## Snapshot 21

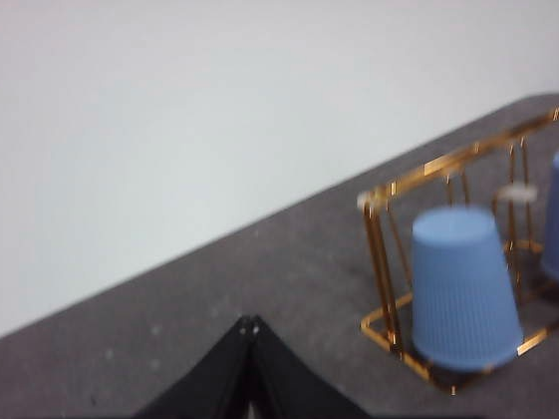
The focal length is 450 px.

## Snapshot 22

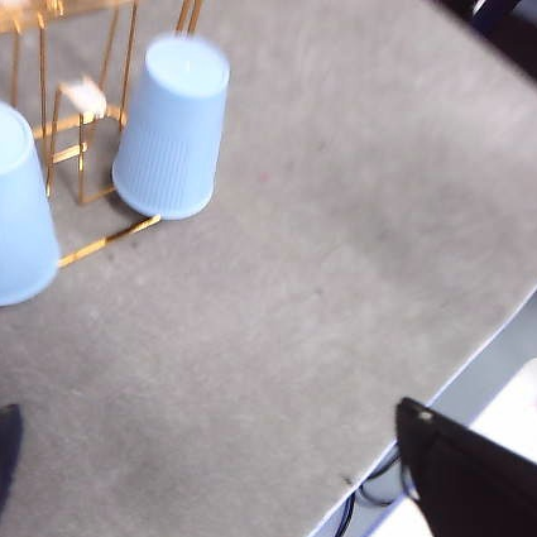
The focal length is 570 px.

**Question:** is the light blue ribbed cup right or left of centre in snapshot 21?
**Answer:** right

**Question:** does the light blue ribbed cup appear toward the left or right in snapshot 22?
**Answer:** left

